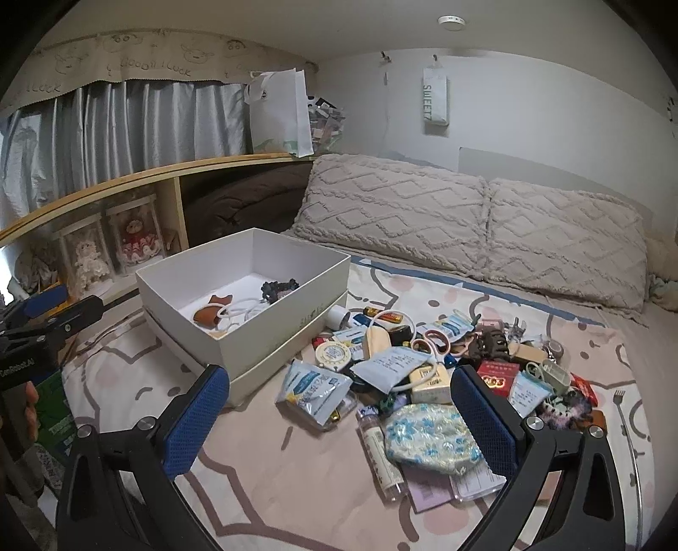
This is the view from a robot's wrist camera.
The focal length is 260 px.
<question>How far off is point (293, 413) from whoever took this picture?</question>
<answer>29.9 centimeters</answer>
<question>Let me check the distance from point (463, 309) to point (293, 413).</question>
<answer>38.9 centimeters</answer>
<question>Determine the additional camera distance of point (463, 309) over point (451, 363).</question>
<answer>13.6 centimeters</answer>
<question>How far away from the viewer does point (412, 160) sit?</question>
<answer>98.4 centimeters</answer>
